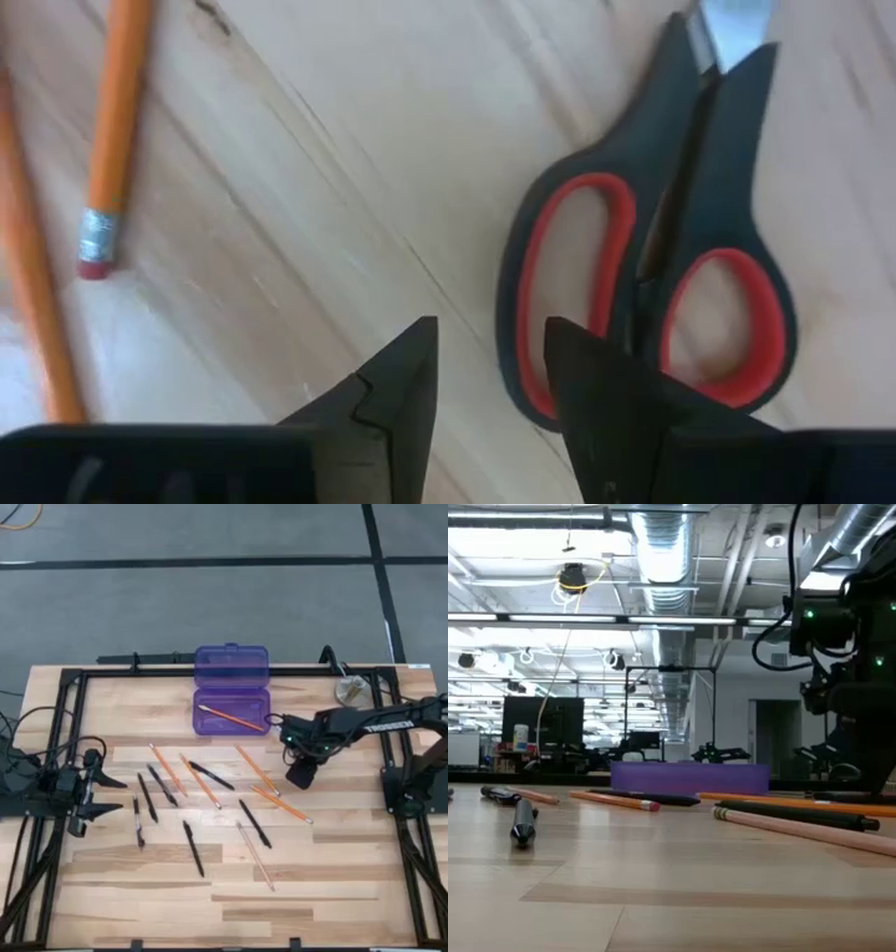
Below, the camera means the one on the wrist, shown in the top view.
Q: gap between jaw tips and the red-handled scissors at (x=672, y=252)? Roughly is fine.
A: Approximately 2 in
